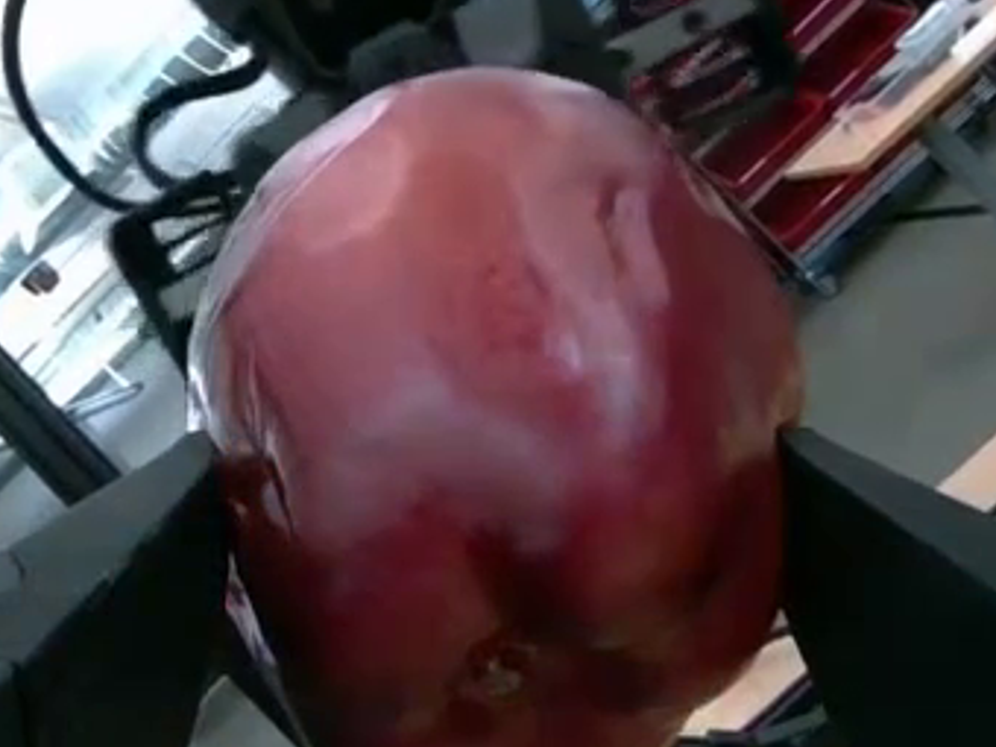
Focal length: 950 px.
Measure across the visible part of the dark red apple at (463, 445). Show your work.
Actual span: about 6.0 cm
Edges: (226, 490), (799, 383)
Apparent span = sqrt((799 - 226)^2 + (490 - 383)^2) = 583 px
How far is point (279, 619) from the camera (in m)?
0.09
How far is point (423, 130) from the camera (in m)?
0.09
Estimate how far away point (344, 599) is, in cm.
8.4
